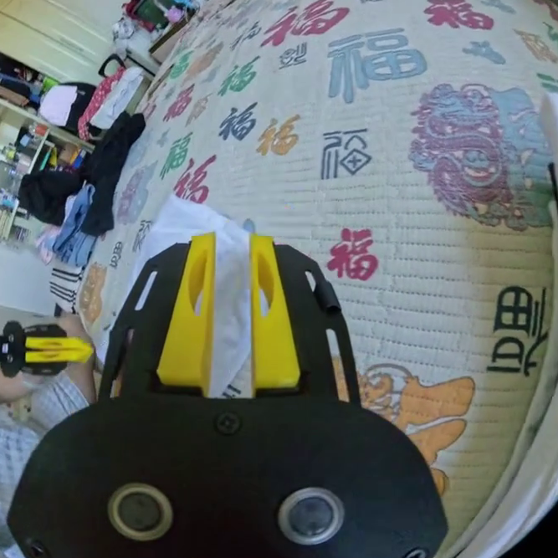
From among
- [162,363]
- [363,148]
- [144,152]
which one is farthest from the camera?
[144,152]

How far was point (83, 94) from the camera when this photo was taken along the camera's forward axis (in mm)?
857

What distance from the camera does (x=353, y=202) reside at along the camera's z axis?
0.18 meters

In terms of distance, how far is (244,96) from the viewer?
0.28m

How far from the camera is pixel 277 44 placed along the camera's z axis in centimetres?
27.1

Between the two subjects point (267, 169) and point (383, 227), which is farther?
point (267, 169)

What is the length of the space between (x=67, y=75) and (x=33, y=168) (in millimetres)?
868

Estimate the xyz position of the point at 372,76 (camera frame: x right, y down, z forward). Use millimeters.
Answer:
(115, -208, 187)

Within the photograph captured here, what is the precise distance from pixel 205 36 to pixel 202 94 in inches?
17.84

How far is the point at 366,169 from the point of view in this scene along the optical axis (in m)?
0.18

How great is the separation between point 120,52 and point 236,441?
2044 millimetres

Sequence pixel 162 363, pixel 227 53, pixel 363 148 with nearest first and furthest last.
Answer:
pixel 162 363 < pixel 363 148 < pixel 227 53

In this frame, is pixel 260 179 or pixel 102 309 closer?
pixel 260 179

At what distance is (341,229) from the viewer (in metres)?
0.19

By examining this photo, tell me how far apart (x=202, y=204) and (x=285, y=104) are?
165mm

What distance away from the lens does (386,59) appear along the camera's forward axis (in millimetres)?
180

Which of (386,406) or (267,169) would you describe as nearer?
(386,406)

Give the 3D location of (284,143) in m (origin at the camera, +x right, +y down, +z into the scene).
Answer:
(0.010, -0.146, 0.231)

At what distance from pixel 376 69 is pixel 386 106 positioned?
64 mm

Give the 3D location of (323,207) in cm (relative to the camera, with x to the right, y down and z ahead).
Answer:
(4.0, -6.0, 19.8)

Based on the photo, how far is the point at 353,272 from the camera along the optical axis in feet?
0.58

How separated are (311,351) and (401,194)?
154 mm

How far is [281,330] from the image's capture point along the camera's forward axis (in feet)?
0.25
